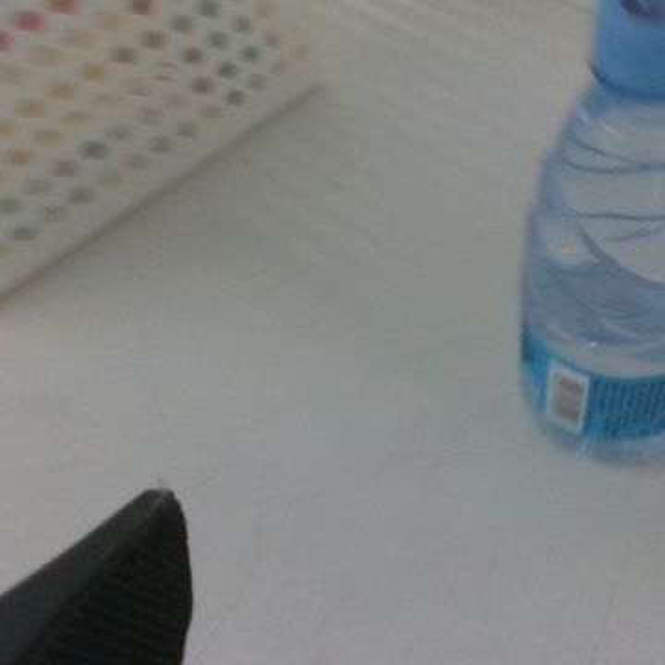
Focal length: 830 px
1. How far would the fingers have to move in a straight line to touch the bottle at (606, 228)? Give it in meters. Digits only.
0.134
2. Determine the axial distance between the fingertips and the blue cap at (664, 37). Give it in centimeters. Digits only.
9.7
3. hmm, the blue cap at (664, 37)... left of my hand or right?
right
